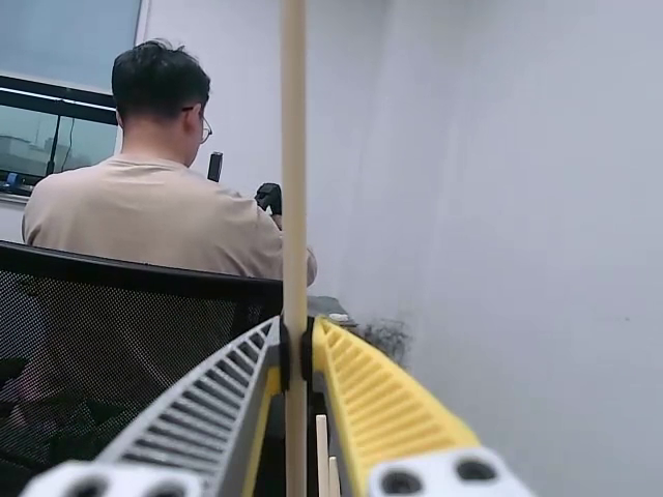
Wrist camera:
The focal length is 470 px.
**Question:** Need depth of the pale grey wall near (518,206) from the camera.
A. 46.8 inches
B. 415.9 inches
C. 200.7 inches
D. 96.9 inches
**Answer:** A

**Question:** Depth reading at point (523,282)?
A. 43.7 inches
B. 92.5 inches
C. 63.6 inches
D. 134.7 inches
**Answer:** A

**Question:** Work out how far point (115,359) is from the camera's viewpoint.
A. 23.7 inches
B. 48.7 inches
**Answer:** A

**Question:** How much farther than point (168,62) is point (37,20) from the camera?
A. 30.3 inches
B. 132.1 inches
C. 63.2 inches
**Answer:** C

**Question:** Depth reading at point (345,174)?
A. 48.9 inches
B. 78.9 inches
C. 30.3 inches
**Answer:** B

**Question:** When you look at this picture and think about how far things are from the camera, which would you say is nearer, point (197,418) or point (550,341)?
A. point (550,341)
B. point (197,418)
**Answer:** B

**Question:** Compute the norm of the vector from the pale grey wall near (518,206) to point (523,282).
A. 17.0 inches
B. 11.6 inches
C. 7.9 inches
D. 5.4 inches
**Answer:** C

**Question:** How distant is point (168,62) from point (550,341)?
A. 36.4 inches
B. 22.9 inches
C. 14.4 inches
**Answer:** A

